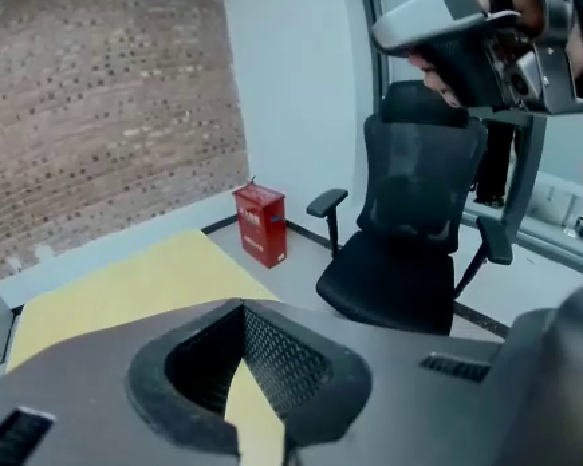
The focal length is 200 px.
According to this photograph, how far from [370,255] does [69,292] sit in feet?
3.499

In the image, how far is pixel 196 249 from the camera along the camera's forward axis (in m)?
0.496

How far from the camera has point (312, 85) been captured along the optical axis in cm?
104.1

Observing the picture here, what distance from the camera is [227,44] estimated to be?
120.7 cm

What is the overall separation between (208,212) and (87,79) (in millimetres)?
1472

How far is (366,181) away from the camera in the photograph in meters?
1.315

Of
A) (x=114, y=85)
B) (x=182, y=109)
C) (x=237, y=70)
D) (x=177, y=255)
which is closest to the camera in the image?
(x=177, y=255)

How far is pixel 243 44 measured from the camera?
116.5 centimetres

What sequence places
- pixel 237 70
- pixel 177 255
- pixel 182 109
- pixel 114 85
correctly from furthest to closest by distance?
pixel 237 70 > pixel 182 109 > pixel 114 85 > pixel 177 255

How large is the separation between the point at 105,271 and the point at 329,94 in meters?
1.313

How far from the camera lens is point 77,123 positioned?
0.714 meters

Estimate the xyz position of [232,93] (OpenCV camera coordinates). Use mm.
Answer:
(-468, -1222, 1449)

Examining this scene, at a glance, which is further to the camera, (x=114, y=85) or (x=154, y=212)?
(x=154, y=212)

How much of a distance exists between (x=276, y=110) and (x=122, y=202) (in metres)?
1.383

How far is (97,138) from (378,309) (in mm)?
1815

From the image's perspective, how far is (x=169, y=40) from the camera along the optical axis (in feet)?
2.922

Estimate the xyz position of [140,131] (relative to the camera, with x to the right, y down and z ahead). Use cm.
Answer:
(-106.3, -71.4, 106.0)

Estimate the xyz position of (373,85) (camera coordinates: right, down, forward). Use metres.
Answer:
(0.535, -0.848, 1.019)

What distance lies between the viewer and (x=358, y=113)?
996 mm

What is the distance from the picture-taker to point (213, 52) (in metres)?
1.168

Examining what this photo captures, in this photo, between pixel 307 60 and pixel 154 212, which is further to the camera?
pixel 154 212

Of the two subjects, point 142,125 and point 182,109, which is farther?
point 182,109

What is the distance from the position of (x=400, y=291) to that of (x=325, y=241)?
0.884 meters
